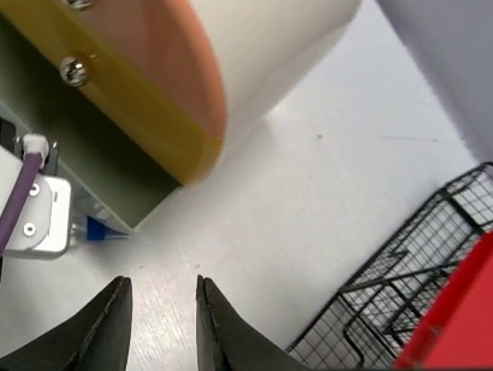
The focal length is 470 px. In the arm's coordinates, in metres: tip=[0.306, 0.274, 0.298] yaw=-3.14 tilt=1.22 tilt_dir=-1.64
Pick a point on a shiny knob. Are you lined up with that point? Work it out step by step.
Shiny knob: at (75, 72)
Where the gripper would land if lowered vertically: (114, 356)
Offset right in the image ~ -0.045 m
Offset up in the image ~ 0.177 m
Image right, in the arm's axes = (cos(yaw), sin(yaw)) = (cos(-3.14), sin(-3.14)) = (-1.000, -0.002)
Image up, in the arm's axes = (-sin(yaw), cos(yaw)) = (0.002, -1.000)
Move = offset right * image right + offset up * image up = -0.045 * (-1.000, -0.002) + 0.177 * (0.002, -1.000) = (0.045, -0.177) m
Target = tip + move = (0.306, 0.274) + (0.045, -0.177) = (0.351, 0.097) m
Distance to move = sqrt(0.045**2 + (-0.177)**2) = 0.183 m
Lined up (within 0.02 m)? 0.183 >= 0.02, so no
